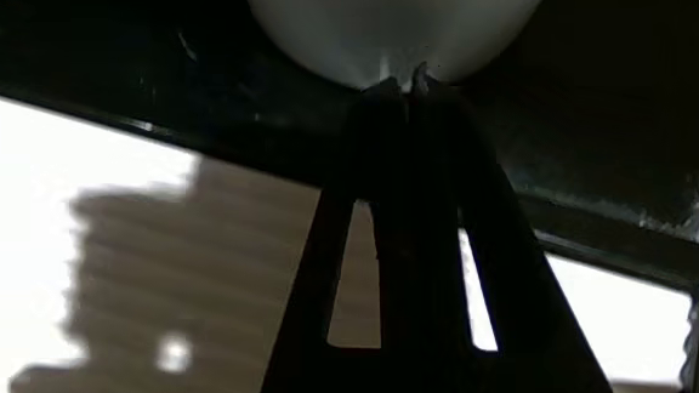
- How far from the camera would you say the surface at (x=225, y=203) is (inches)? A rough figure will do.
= 6
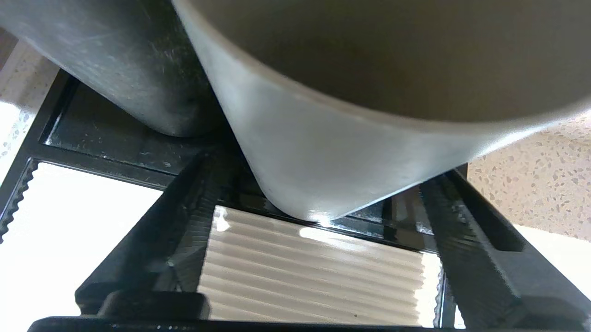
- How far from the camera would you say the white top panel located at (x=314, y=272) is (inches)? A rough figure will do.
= 5
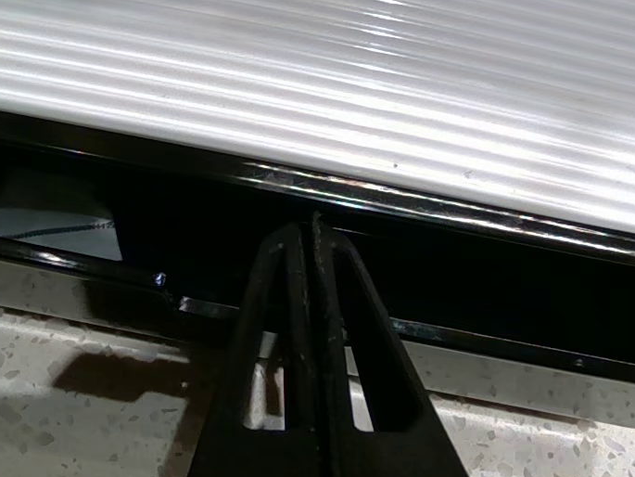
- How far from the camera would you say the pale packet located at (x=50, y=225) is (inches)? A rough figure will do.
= 6
